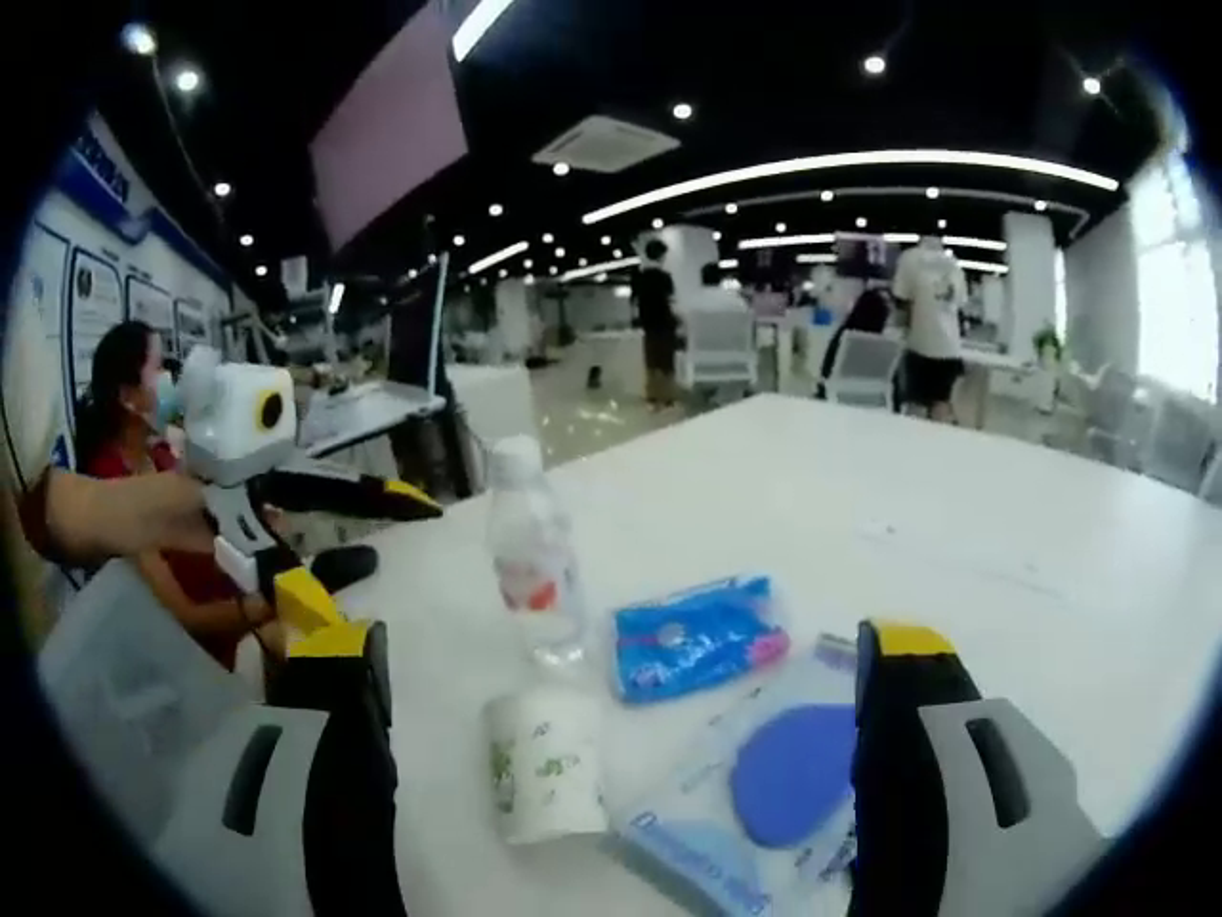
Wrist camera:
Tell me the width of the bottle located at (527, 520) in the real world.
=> 52 millimeters.
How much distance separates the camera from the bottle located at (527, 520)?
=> 240 millimeters.
